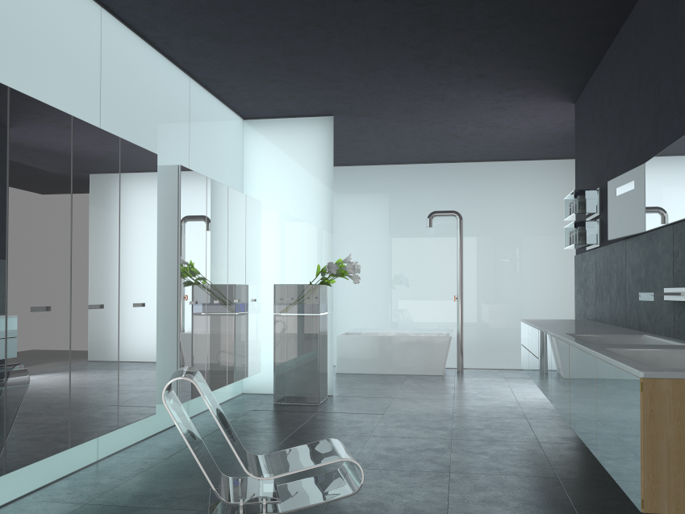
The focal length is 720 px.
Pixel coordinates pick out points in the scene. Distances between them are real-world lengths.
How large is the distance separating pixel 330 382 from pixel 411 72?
4154 millimetres

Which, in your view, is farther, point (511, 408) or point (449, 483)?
point (511, 408)

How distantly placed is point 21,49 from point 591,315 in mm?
6165

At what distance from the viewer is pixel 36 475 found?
16.3 ft

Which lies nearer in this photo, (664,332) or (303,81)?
(664,332)

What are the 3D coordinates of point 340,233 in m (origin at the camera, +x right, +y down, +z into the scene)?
(-0.03, -0.44, 13.52)

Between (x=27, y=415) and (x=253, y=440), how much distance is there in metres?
2.81

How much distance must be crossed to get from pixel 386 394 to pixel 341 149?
4.44 m

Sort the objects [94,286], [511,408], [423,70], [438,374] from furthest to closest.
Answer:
[438,374], [511,408], [423,70], [94,286]

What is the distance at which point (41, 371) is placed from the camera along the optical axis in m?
4.35

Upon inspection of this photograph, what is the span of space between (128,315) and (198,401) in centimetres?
282

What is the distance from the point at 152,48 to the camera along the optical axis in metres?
6.99

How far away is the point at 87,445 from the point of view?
565 centimetres

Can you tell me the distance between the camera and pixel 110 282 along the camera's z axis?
17.2 ft

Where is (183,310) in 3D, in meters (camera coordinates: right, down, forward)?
(-1.48, 0.50, 6.64)

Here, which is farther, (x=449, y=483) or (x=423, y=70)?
(x=423, y=70)

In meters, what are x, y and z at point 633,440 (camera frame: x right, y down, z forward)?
(1.20, 0.75, 2.95)

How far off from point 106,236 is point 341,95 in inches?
171

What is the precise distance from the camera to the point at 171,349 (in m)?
6.55

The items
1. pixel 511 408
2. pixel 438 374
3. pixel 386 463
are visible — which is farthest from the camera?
pixel 438 374

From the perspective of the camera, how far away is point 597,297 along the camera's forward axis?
7.58m

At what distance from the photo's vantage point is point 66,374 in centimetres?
463

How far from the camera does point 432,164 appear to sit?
13303 mm
